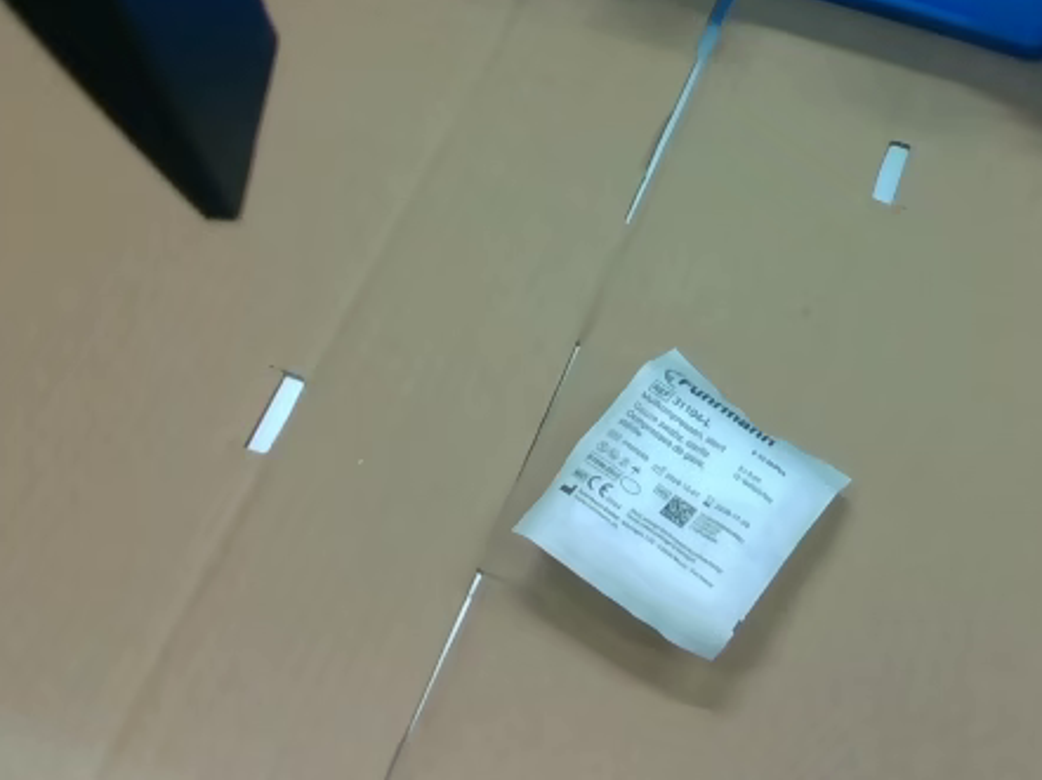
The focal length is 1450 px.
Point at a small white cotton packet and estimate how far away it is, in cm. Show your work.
Location: (677, 507)
Edge pixels: (588, 434), (774, 574)
Span in the image = √((774 - 588)² + (574 - 434)²) = 233 px
Physical span ≈ 6.8 cm
Distance = focal length · physical span / span in the image = 1450 · 6.8 / 233 = 42.3 cm
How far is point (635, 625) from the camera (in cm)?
43.6
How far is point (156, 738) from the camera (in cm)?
41.0
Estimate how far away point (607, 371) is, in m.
0.48
